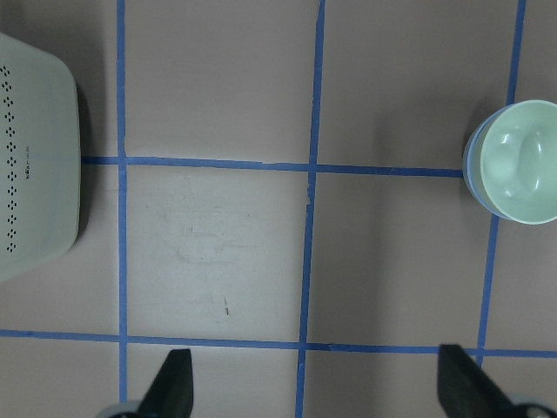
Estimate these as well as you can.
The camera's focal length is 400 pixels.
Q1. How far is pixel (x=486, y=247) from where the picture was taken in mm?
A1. 527 millimetres

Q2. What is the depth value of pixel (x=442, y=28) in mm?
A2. 489 millimetres

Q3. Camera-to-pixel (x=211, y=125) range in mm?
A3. 505 millimetres

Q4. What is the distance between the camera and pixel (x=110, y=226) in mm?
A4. 522 millimetres

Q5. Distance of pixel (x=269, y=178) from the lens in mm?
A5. 513 millimetres

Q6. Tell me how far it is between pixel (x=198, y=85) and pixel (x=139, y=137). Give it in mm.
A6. 98 millimetres

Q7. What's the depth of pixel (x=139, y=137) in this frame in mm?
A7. 506 millimetres

